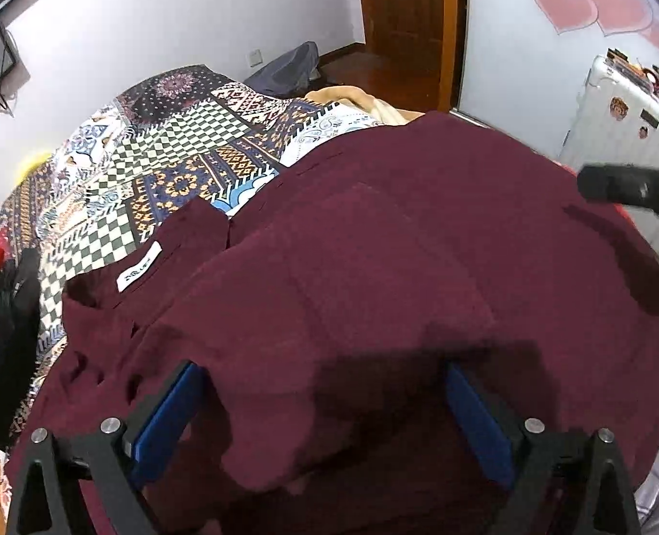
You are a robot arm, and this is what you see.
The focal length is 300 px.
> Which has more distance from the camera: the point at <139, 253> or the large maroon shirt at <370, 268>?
point at <139, 253>
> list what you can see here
I can see a maroon shirt, a patchwork bedspread, a grey cloth or bag, a wooden door, a wall outlet, a silver case with stickers, pink heart shapes on the wall and the black and blue gripper jaws.
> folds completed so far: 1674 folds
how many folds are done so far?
1674 folds have been completed so far.
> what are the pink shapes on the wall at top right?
They look like pink heart-shaped decorations.
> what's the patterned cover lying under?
The patterned cover is partly under a maroon garment.
